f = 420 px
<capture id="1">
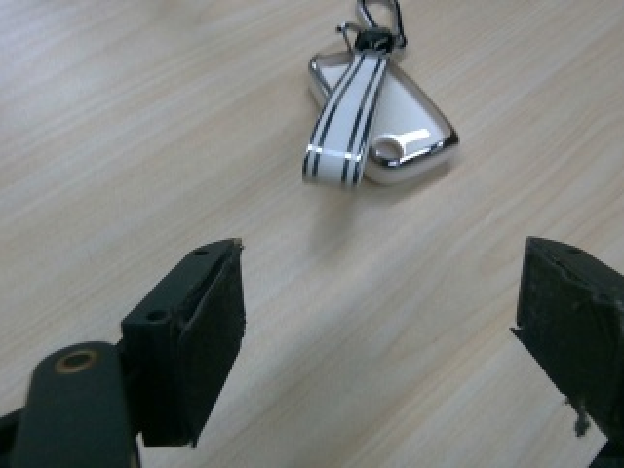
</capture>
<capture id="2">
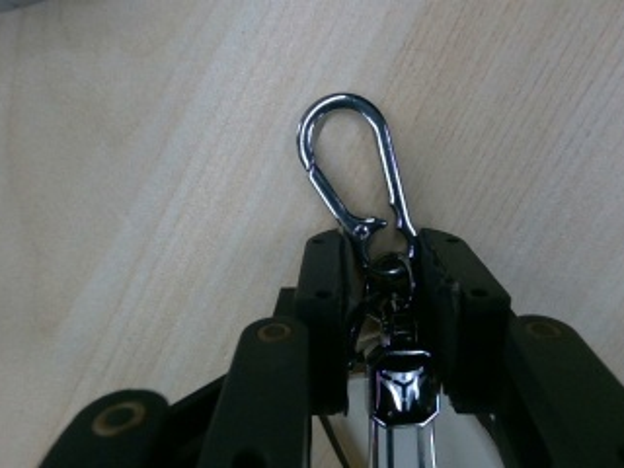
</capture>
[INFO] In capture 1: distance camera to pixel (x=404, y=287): 15.0 cm
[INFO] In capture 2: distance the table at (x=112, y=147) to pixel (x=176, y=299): 4.2 cm
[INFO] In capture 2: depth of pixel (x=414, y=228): 9.9 cm
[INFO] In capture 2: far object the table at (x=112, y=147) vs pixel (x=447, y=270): the table at (x=112, y=147)
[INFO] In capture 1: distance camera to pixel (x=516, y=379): 13.5 cm
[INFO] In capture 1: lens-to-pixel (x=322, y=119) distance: 13.4 cm
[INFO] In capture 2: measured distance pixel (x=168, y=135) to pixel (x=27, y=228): 4.7 cm
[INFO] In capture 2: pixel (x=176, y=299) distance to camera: 11.8 cm
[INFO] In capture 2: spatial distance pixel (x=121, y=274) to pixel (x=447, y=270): 8.7 cm
